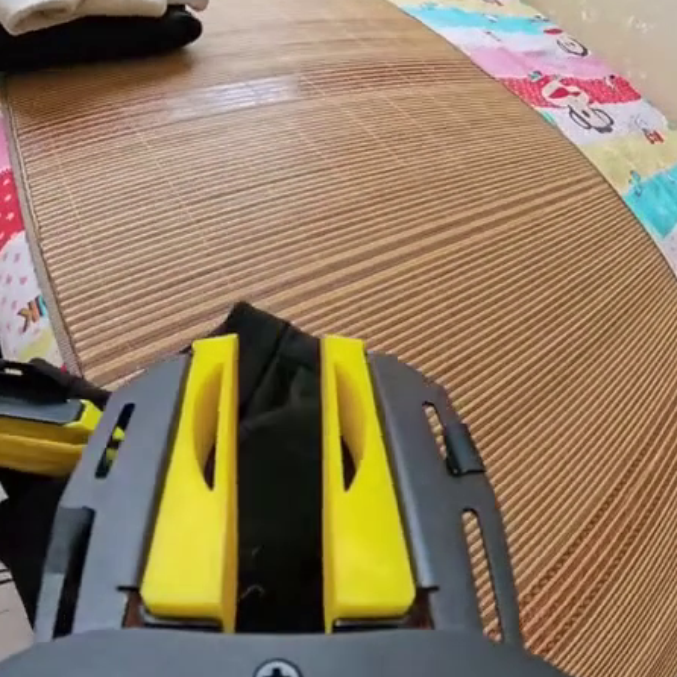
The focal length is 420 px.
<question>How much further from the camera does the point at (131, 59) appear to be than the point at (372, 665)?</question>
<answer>around 27.3cm</answer>
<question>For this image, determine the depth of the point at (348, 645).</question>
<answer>around 4.6cm</answer>
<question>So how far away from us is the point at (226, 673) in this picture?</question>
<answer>around 4.1cm</answer>
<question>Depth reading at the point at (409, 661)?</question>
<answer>around 4.5cm</answer>
